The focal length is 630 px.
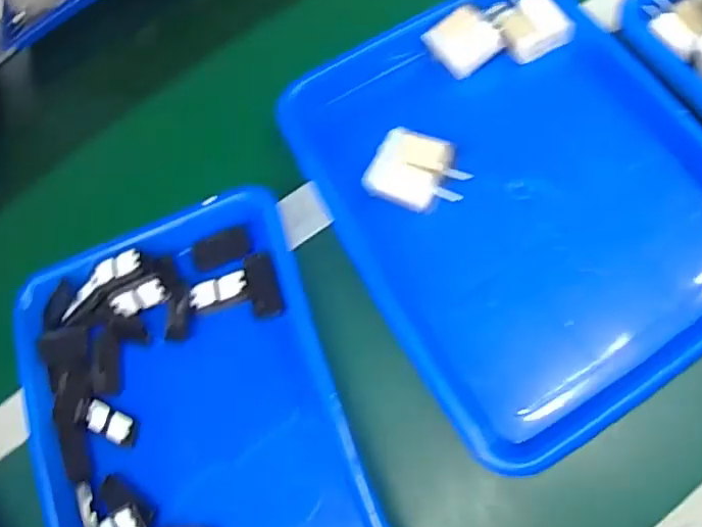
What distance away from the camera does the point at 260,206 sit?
1.461ft

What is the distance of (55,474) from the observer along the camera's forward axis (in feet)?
1.353

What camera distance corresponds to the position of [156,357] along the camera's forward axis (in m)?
0.451

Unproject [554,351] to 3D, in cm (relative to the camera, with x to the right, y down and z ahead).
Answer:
(12.3, 5.7, 37.4)

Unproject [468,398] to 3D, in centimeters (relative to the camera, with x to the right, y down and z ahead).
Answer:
(6.7, 8.3, 37.0)

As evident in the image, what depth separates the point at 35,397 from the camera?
438 mm

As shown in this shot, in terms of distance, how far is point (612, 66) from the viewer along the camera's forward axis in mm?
417

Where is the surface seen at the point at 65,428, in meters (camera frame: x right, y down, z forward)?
(-0.220, 0.130, 0.429)

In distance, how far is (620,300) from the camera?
1.231 feet

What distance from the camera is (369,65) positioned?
468 millimetres

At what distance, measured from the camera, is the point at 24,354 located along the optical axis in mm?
457

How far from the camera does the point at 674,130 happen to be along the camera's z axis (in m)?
0.384
